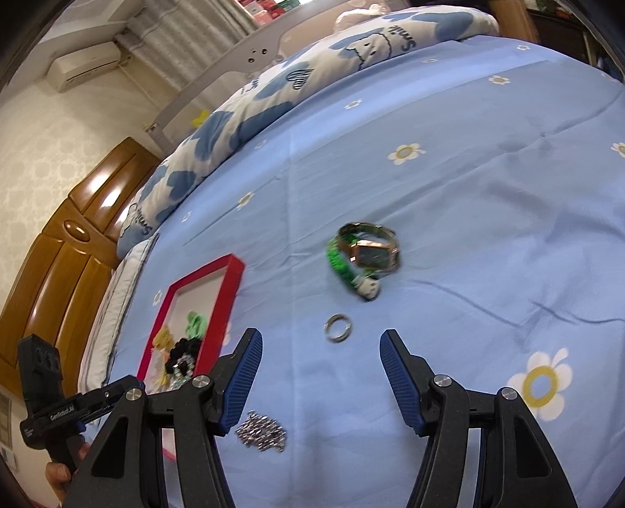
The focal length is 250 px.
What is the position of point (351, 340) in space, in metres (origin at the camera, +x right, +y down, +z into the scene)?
(0.031, 0.069, 0.185)

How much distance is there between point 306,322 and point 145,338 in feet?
1.441

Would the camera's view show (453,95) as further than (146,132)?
No

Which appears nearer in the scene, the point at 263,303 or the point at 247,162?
the point at 263,303

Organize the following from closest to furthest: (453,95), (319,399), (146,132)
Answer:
(319,399), (453,95), (146,132)

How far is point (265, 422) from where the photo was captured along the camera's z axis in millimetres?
173

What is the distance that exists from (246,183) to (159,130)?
149.1cm

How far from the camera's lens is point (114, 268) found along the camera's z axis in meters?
0.955

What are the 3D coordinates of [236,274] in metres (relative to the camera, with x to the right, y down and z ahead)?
(-0.106, 0.028, 0.327)

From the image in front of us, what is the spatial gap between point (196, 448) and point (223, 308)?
10.19 inches

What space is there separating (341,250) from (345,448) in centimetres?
16.5

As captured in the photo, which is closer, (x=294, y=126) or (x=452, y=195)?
(x=452, y=195)

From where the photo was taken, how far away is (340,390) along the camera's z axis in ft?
0.528

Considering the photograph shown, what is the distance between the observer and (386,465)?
0.346 feet

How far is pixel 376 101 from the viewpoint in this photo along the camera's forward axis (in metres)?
0.452

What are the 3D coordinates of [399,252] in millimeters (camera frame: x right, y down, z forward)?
(78, -2, 212)

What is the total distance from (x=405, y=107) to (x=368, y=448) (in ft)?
1.598

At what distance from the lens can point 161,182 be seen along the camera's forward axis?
2.883ft

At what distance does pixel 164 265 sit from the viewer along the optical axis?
58.5 centimetres

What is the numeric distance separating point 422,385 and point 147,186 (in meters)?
1.231

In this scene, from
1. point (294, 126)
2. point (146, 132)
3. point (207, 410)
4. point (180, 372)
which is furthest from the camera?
point (146, 132)

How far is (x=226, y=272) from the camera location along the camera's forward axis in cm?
31.4

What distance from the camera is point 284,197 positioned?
39.6 cm
